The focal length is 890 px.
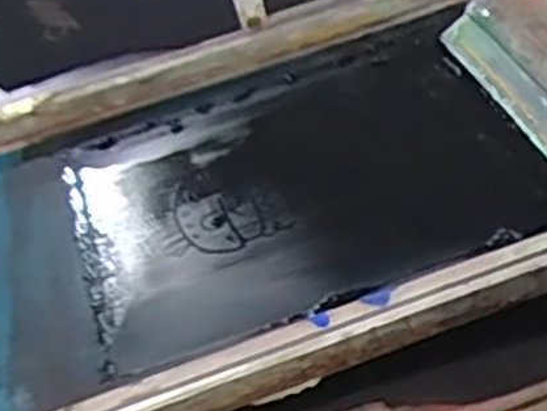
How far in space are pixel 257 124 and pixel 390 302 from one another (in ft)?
0.83

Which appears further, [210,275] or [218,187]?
[218,187]

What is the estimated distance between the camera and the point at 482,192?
1.936ft

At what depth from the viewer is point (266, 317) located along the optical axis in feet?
1.83

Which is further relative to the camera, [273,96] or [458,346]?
[273,96]

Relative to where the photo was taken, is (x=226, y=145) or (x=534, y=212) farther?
(x=226, y=145)

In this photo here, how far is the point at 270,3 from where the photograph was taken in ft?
2.56

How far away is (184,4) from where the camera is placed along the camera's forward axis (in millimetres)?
947

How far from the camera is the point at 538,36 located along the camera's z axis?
656mm

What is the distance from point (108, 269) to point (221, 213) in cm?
8.6

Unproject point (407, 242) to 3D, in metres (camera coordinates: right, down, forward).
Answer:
(0.086, 0.024, 0.571)

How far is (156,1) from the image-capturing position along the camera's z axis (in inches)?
36.79

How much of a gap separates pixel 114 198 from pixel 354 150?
0.18 metres

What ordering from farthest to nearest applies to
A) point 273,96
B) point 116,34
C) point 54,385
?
1. point 116,34
2. point 273,96
3. point 54,385

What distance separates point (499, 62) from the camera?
2.223 feet

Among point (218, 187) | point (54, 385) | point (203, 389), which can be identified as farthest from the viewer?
point (218, 187)

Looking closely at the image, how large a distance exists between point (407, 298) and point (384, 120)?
21.1cm

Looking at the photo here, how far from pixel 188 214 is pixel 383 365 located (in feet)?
0.64

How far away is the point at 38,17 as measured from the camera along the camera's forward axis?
3.006ft

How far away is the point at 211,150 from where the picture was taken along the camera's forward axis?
2.277 feet

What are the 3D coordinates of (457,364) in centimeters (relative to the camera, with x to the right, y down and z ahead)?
(11.1, 9.6, 53.2)

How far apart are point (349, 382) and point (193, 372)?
0.298ft

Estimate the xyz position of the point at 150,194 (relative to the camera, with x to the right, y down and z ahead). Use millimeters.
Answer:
(-90, -7, 670)
